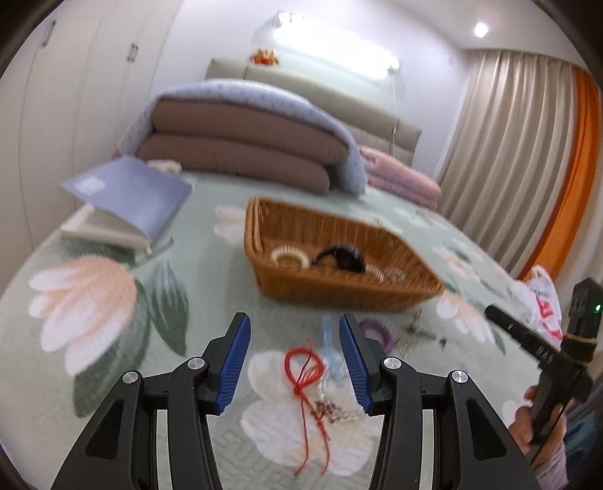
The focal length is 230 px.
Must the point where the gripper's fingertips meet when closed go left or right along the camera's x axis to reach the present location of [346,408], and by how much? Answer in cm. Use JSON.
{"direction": "right", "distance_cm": 4.6}

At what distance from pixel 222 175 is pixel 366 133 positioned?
1528 millimetres

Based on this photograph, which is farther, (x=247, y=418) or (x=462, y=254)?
(x=462, y=254)

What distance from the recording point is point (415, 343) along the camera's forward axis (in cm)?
27.3

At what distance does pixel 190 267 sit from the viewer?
0.273m

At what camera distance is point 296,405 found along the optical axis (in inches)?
6.64

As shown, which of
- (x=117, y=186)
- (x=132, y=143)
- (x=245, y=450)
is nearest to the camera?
(x=245, y=450)

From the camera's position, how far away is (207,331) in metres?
0.206

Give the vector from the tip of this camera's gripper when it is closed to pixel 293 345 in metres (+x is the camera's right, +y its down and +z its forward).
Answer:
(-0.003, 0.054, 0.095)

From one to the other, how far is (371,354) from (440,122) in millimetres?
2693

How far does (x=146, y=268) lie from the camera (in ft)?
0.794

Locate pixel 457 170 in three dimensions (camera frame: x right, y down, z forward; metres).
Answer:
(1.584, -0.866, 1.773)

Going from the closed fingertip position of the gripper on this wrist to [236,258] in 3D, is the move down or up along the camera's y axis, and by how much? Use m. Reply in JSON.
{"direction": "up", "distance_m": 0.034}

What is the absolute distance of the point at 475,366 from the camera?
25.5 centimetres

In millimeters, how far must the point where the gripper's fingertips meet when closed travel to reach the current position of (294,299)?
153

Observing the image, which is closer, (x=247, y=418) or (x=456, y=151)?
(x=247, y=418)

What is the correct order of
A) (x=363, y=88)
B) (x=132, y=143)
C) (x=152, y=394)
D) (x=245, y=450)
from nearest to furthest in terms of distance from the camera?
(x=152, y=394) → (x=245, y=450) → (x=132, y=143) → (x=363, y=88)

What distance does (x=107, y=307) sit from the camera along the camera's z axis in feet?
0.581

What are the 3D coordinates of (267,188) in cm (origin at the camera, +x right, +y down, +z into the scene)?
(-8.5, -20.0, 64.5)

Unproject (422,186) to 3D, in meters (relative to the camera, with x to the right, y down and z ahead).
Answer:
(0.847, -0.483, 1.353)

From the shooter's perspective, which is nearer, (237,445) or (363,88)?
(237,445)

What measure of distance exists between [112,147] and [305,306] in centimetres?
167.2

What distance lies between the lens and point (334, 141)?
68.7 cm

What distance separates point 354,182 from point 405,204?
0.588 m

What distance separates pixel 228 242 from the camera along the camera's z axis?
0.347 meters

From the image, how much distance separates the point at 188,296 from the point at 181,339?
58 mm

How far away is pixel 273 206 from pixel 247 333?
0.927 ft
